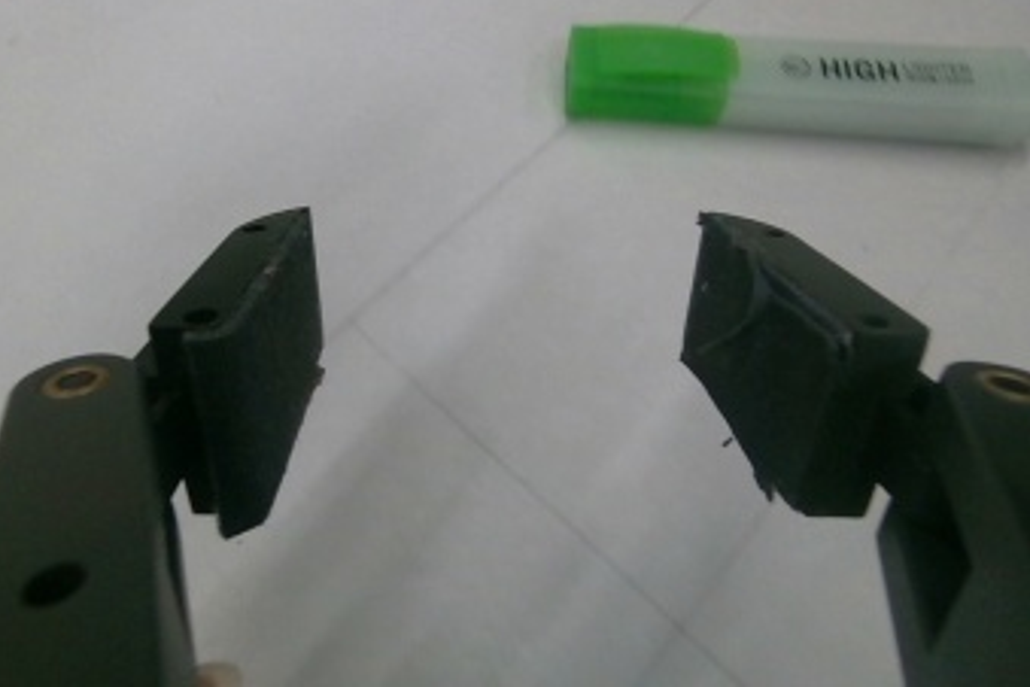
Q: Let me know whether the translucent green plastic cap at (648, 71) exceeds 2 inches in width.
(a) Yes
(b) No
A: b
Q: Find the depth of the translucent green plastic cap at (648, 71).
(a) 21.4 inches
(b) 6.3 inches
(c) 39.6 inches
(d) 11.6 inches
A: b
Q: Length of the translucent green plastic cap at (648, 71) (longest side)?
(a) 2.9 inches
(b) 9.2 inches
(c) 1.6 inches
(d) 5.1 inches
A: c
